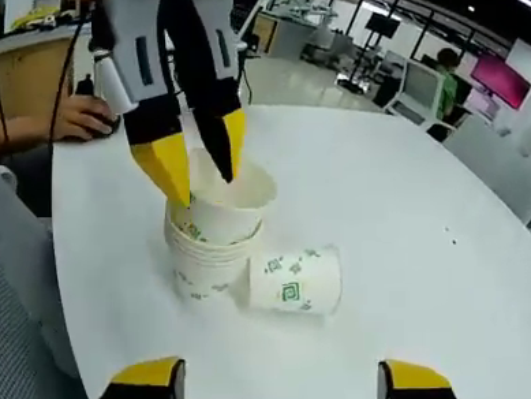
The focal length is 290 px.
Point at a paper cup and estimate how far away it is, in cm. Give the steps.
Position in the image: (299, 282)
Edge pixels: (250, 280), (340, 280)
Span in the image = 340 - 250 = 90 px
Real span ~ 8.1 cm
Depth = focal length * real span / span in the image = 290 * 8.1 / 90 = 26.1 cm
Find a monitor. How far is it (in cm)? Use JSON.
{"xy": [493, 74], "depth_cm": 183.4}
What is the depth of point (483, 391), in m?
0.26
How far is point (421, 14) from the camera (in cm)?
369.4
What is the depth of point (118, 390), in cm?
7.0
